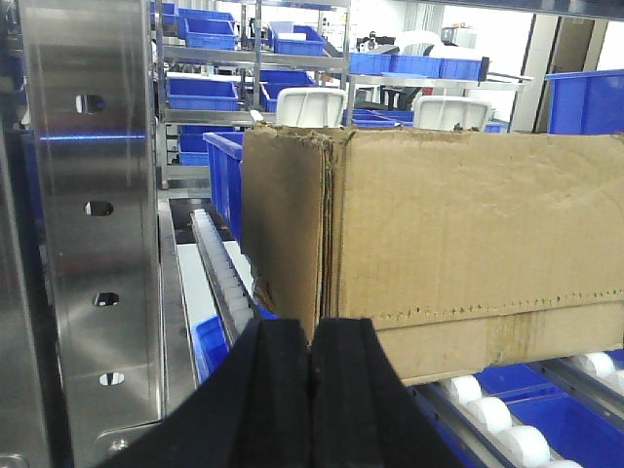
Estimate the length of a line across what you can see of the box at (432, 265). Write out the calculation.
Physical size ~ 19.5 cm
Opposite edges: (430, 379), (435, 131)
Apparent size = sqrt((435 - 430)**2 + (379 - 131)**2) = 248 px
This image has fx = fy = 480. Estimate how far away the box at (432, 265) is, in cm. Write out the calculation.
Depth = focal length * physical size / apparent size = 480 * 19.5 / 248 = 37.7 cm
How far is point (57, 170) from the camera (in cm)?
22.3
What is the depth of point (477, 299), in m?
0.376
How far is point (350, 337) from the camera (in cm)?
10.1
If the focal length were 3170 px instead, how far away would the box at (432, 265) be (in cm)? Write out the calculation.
Depth = focal length * physical size / apparent size = 3170 * 19.5 / 248 = 249.3 cm
